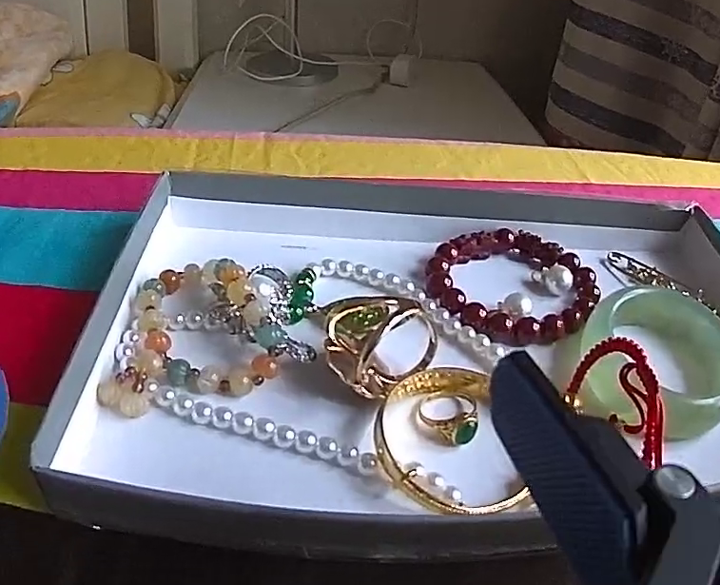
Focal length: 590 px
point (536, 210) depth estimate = 29cm
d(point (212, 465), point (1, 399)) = 9cm
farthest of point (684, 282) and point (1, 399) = Point (684, 282)
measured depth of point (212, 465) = 18cm
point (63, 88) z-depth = 78cm
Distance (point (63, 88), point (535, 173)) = 74cm
